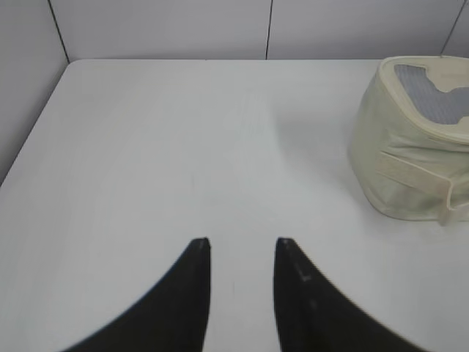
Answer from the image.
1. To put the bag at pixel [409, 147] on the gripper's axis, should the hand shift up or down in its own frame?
down
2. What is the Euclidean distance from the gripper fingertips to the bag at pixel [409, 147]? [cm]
approx. 28.6 cm
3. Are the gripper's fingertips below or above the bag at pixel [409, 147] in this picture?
below
